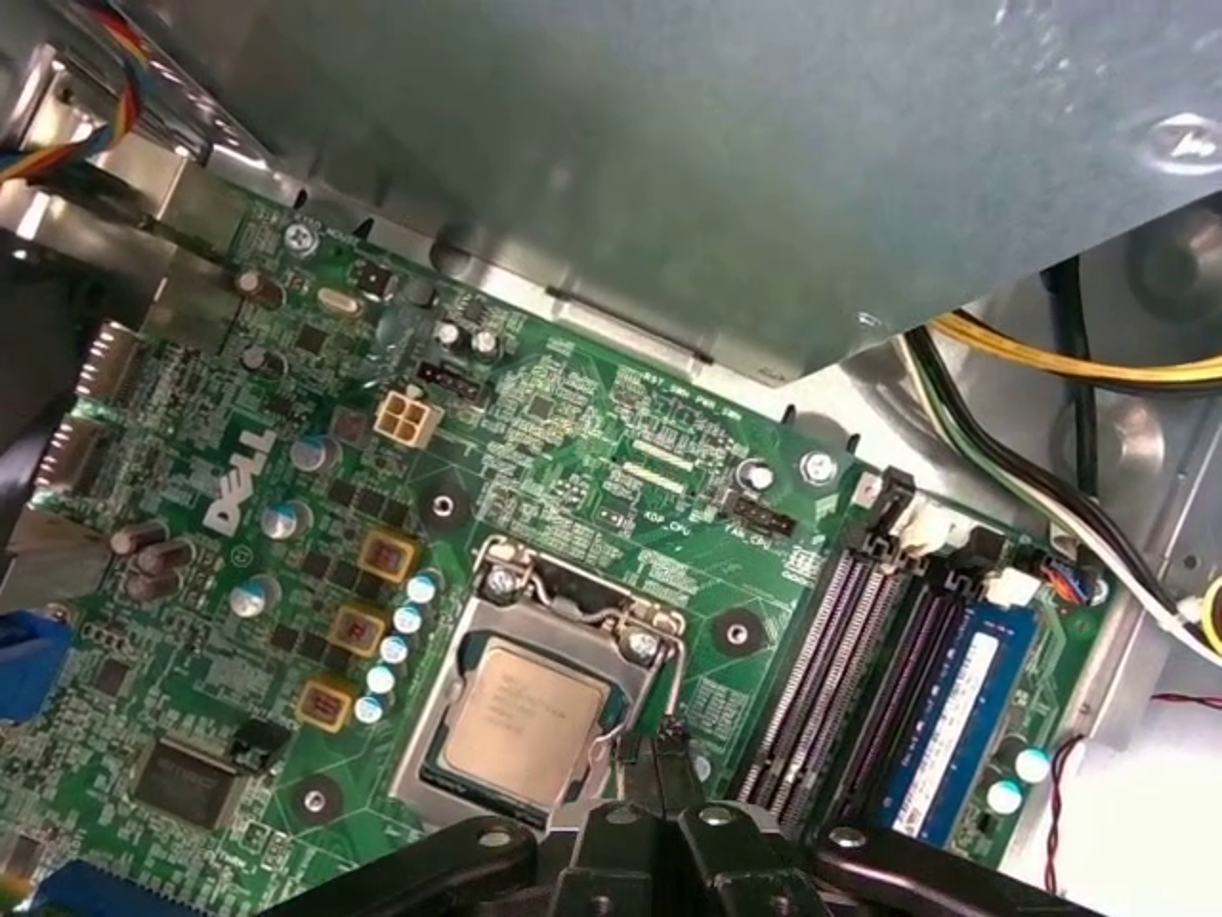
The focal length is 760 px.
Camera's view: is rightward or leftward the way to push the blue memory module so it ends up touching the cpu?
Leftward.
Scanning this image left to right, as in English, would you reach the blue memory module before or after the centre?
After.
